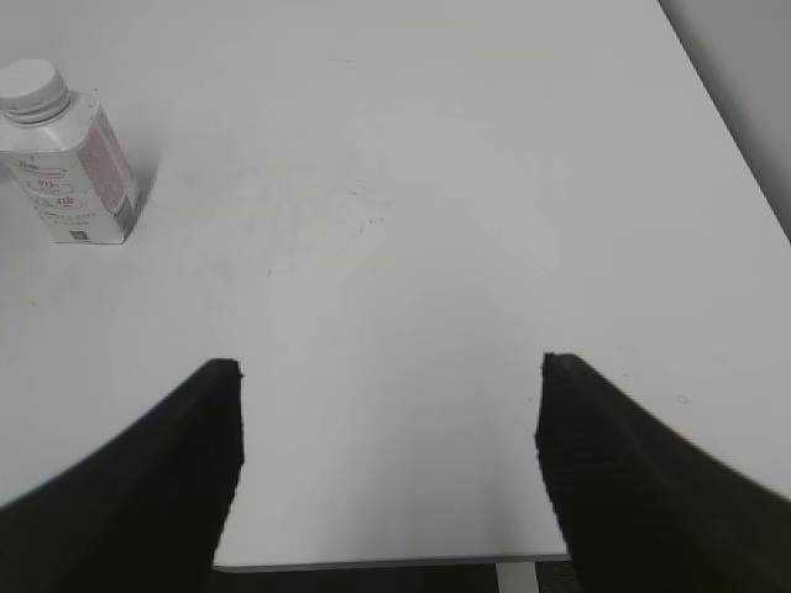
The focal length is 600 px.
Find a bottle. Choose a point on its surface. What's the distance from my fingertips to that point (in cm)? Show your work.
Where the fingertips would meet: pixel (392, 401), depth ≈ 12.1 cm
Bottle: pixel (73, 161), depth ≈ 38.3 cm
Forward = object depth - fingertip depth = 38.3 - 12.1 = 26.2 cm
Right of the fingertips ≈ -20.2 cm
Down from the fingertips ≈ -9.6 cm
Distance = √(forward² + right² + down²) = √(26.2² + (-20.2)² + (-9.6)²) = 34.4 cm
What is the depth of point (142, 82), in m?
0.558
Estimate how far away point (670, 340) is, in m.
0.395
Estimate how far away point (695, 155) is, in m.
0.498
